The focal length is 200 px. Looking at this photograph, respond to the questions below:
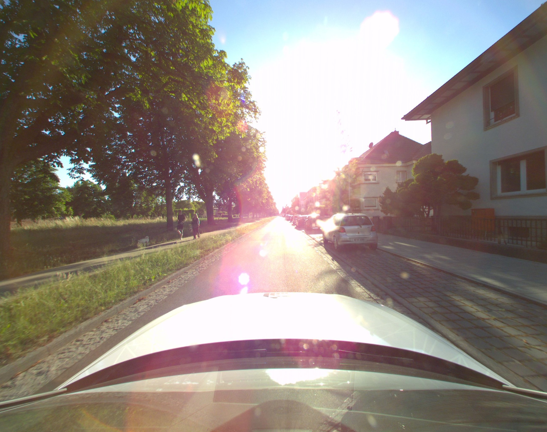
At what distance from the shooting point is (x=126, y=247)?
9.08 m

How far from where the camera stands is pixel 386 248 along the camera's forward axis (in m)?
7.97

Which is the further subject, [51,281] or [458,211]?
[458,211]

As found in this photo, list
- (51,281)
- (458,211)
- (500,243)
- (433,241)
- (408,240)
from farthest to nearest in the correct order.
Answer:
1. (458,211)
2. (408,240)
3. (433,241)
4. (500,243)
5. (51,281)

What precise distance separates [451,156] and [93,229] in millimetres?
24657

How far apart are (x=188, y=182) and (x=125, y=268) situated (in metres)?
20.1

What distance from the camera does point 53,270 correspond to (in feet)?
18.2

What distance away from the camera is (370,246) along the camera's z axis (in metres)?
8.35

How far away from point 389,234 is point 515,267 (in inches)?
291

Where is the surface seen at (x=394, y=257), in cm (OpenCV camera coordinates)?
(386, 137, 672)

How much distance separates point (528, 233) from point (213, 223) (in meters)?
25.1

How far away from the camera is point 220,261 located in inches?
268

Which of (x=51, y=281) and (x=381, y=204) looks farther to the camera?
(x=381, y=204)

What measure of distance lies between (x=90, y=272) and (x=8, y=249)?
4.16 metres

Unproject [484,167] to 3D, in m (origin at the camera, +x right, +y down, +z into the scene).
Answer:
(9.66, -2.18, 9.56)

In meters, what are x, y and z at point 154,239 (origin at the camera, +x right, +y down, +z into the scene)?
(-6.87, 1.36, 11.47)

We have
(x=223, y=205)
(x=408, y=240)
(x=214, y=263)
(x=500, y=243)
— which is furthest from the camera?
(x=223, y=205)

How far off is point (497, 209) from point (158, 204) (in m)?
61.7

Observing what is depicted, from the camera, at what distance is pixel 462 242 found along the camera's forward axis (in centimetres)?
744

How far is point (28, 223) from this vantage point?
124 feet

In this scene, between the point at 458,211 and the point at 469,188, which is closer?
the point at 469,188

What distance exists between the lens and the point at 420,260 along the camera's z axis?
6017 mm

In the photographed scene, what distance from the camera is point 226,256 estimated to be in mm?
7624
